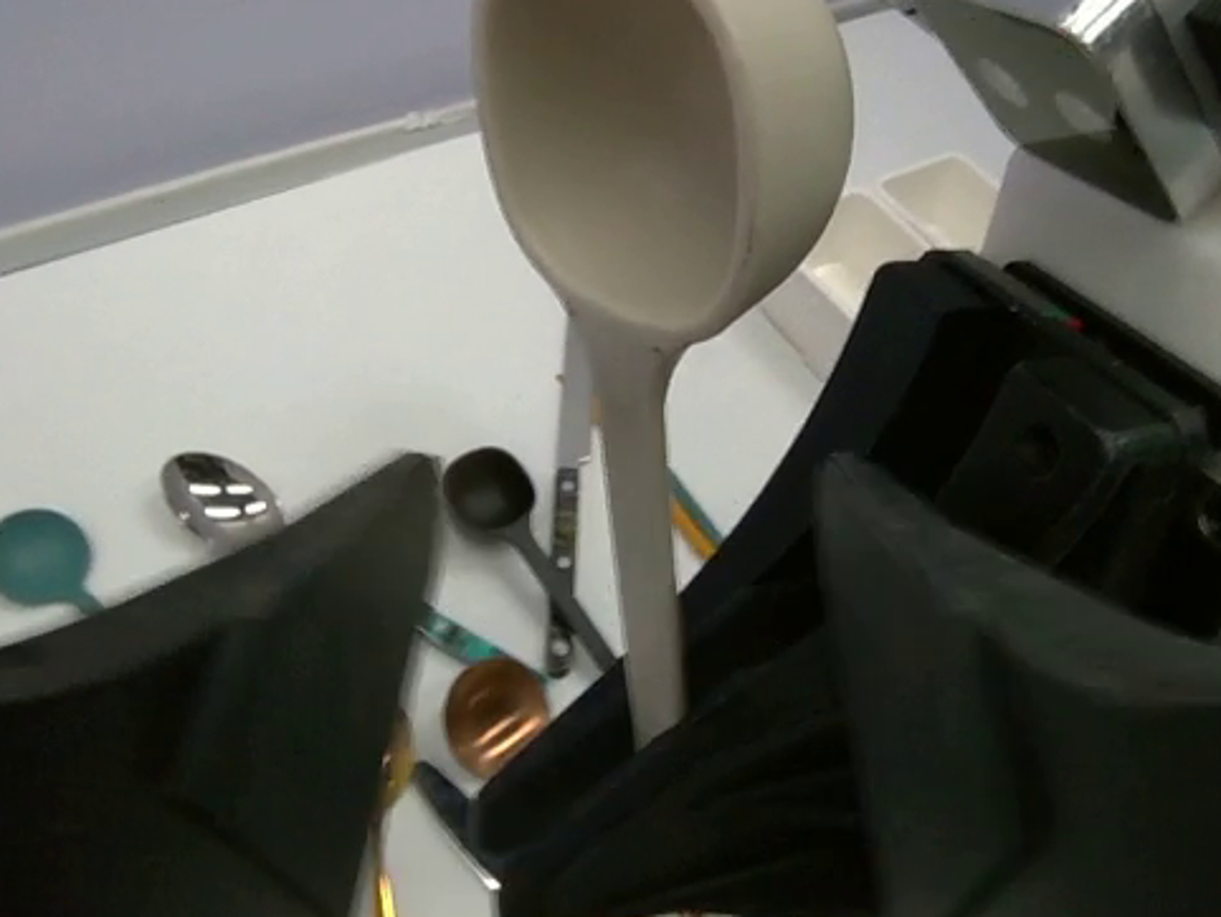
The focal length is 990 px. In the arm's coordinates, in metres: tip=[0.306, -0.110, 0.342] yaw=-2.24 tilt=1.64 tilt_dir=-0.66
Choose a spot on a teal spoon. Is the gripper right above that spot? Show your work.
Teal spoon: at (34, 550)
Going straight down, the gripper lands at: (619, 463)
Gap right in the picture ≈ -0.228 m
Gap up in the picture ≈ 0.147 m (measured in the arm's xy plane; from this camera angle, the point appears below the landing spot)
Picture right, in the arm's axes = (cos(yaw), sin(yaw)) = (cos(-2.24), sin(-2.24)) = (-0.620, -0.784)
Picture up, in the arm's axes = (-sin(yaw), cos(yaw)) = (0.784, -0.620)
Move = gap right × picture right + gap up × picture up = -0.228 × (-0.620, -0.784) + 0.147 × (0.784, -0.620) = (0.257, 0.088) m
New position = tip + move = (0.306, -0.110) + (0.257, 0.088) = (0.563, -0.022) m
Distance to move = √(0.257² + 0.088²) = 0.272 m
Lined up (within 0.02 m)? 0.272 ≥ 0.02, so no
